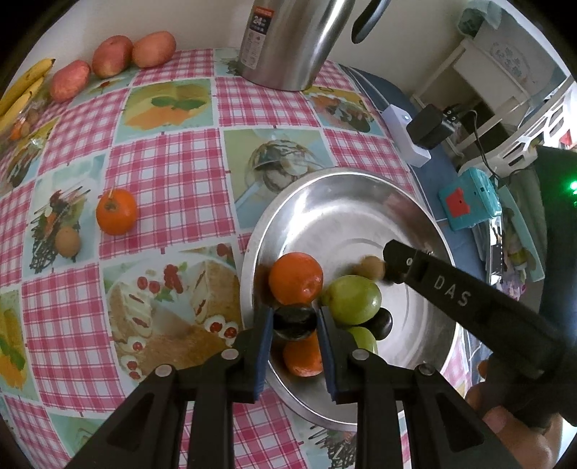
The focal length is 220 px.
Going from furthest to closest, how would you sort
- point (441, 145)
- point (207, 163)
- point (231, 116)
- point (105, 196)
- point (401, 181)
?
point (441, 145)
point (401, 181)
point (231, 116)
point (207, 163)
point (105, 196)

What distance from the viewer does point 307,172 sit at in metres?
0.214

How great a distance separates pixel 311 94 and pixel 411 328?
338 millimetres

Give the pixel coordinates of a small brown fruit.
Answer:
(67, 241)

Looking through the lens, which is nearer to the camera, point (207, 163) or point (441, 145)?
point (207, 163)

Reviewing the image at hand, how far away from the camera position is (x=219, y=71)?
228 mm

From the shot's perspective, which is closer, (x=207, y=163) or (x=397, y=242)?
(x=397, y=242)

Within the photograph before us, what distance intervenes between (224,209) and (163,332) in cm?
10.9

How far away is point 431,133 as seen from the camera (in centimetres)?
23.2

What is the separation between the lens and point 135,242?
14.5cm

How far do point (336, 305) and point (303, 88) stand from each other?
11.87 inches

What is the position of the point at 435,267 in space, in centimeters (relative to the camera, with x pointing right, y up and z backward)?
(6.3, -0.6, -8.4)

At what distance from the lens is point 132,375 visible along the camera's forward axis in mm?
116

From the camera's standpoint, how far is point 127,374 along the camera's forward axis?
11.4cm

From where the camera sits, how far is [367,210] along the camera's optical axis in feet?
0.715

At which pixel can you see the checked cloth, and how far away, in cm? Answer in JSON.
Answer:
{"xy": [173, 173], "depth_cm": 16.9}

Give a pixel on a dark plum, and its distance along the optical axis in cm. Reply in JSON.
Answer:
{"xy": [294, 323], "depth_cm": 12.3}

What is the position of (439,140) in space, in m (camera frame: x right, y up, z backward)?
(0.217, 0.168, -0.242)

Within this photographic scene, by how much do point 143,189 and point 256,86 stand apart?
8.33 inches

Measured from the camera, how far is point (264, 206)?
189 millimetres
